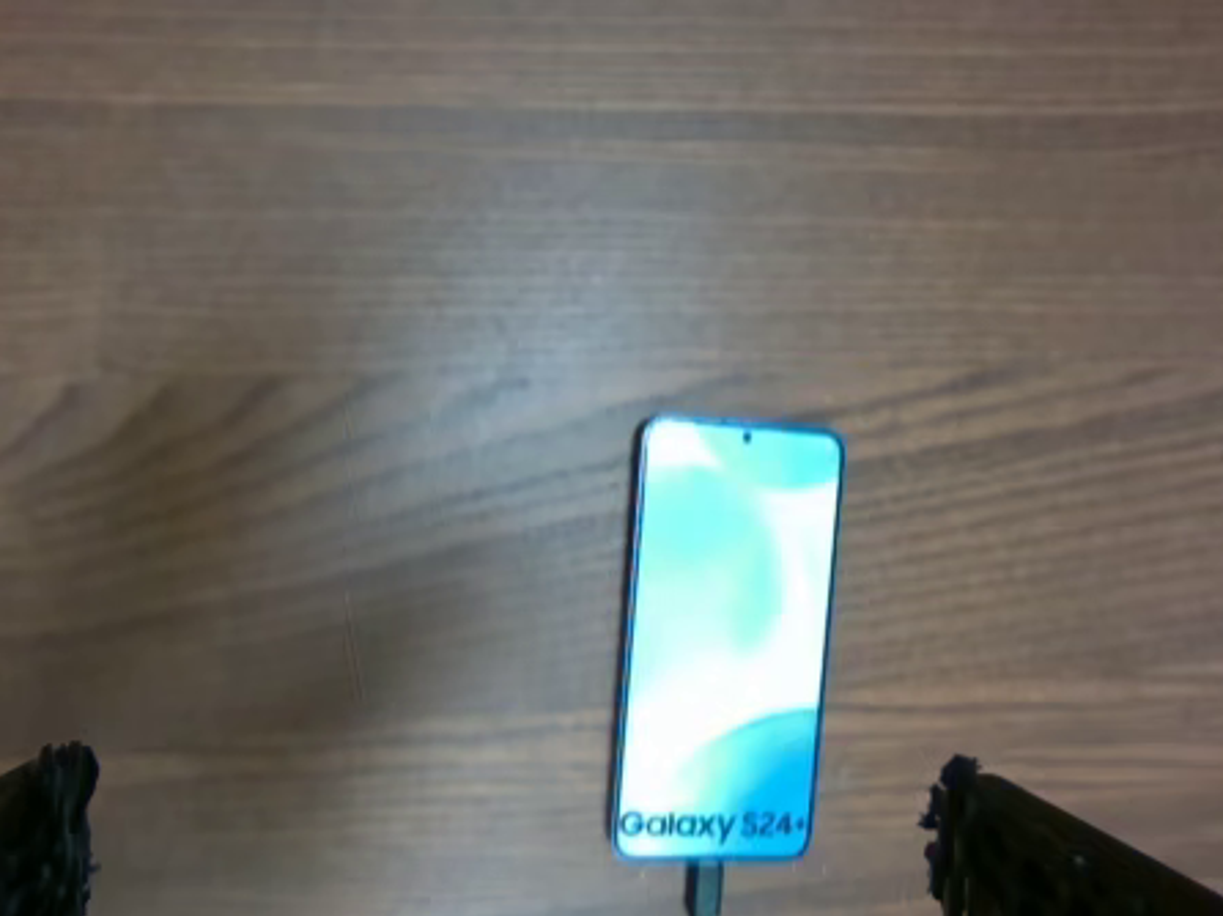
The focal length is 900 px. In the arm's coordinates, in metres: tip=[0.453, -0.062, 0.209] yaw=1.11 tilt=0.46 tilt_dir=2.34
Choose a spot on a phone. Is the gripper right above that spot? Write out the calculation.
Phone: pixel (733, 478)
Where the gripper would land: (416, 577)
Offset right in the picture ≈ 0.110 m
Offset up in the picture ≈ 0.035 m
Picture right, in the arm's axes = (cos(yaw), sin(yaw)) = (cos(1.11), sin(1.11)) = (0.445, 0.896)
Picture up, in the arm's axes = (-sin(yaw), cos(yaw)) = (-0.896, 0.445)
Move = offset right * picture right + offset up * picture up = 0.110 * (0.445, 0.896) + 0.035 * (-0.896, 0.445) = (0.018, 0.114) m
Goal = tip + move = (0.453, -0.062) + (0.018, 0.114) = (0.471, 0.052) m
Length of the move = sqrt(0.018^2 + 0.114^2) = 0.115 m
Lined up (within 0.02 m)? 0.115 >= 0.02, so no
